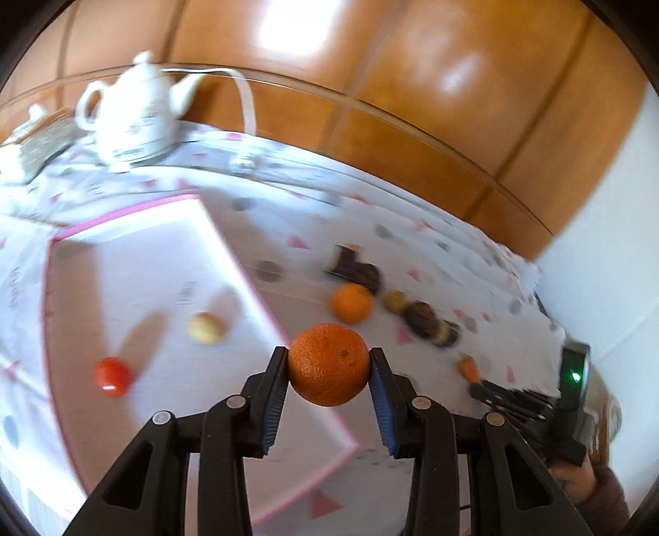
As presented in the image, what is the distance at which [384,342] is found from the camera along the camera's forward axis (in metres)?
0.258

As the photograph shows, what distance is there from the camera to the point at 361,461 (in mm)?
167

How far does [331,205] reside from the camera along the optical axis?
0.366 meters

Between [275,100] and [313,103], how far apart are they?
2.73 inches

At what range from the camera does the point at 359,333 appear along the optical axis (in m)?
0.253

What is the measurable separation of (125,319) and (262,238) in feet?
0.571

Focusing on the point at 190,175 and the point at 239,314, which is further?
the point at 190,175

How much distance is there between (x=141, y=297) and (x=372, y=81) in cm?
46.8

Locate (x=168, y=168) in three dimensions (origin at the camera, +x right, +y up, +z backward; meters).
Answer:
(-0.227, 0.170, -0.280)

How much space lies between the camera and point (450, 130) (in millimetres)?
388

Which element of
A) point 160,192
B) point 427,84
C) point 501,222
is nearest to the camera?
point 160,192

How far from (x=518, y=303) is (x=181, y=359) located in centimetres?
53.6

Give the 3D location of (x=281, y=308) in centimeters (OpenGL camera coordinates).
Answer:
(-4.3, -2.0, -23.3)

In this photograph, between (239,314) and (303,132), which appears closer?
(239,314)

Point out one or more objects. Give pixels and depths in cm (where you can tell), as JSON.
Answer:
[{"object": "small yellow fruit", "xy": [206, 328], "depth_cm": 16.9}, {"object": "red tomato", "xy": [112, 376]}, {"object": "pink-rimmed tray", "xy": [243, 268]}]

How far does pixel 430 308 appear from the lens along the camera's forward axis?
286mm

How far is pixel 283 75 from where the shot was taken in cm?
32.4

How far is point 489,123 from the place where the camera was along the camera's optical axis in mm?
357
